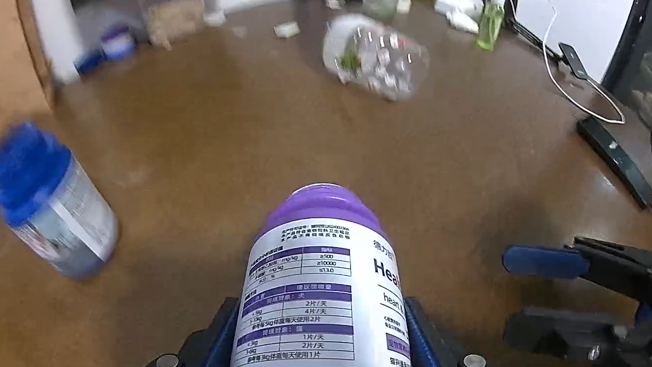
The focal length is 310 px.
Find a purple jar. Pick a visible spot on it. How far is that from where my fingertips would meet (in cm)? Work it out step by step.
Where the fingertips would meet: at (319, 303), depth: about 13.1 cm
Purple jar: at (321, 356), depth: about 7.0 cm
Ahead = object depth - fingertip depth = 7.0 - 13.1 = -6.1 cm
Right of the fingertips: about 0.0 cm
Down from the fingertips: about -0.2 cm
Distance = sqrt(ahead^2 + right^2 + down^2) = sqrt((-6.1)^2 + 0.0^2 + (-0.2)^2) = 6.1 cm
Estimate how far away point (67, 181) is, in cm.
12.6
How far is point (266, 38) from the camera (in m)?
0.365
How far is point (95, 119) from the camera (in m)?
0.266
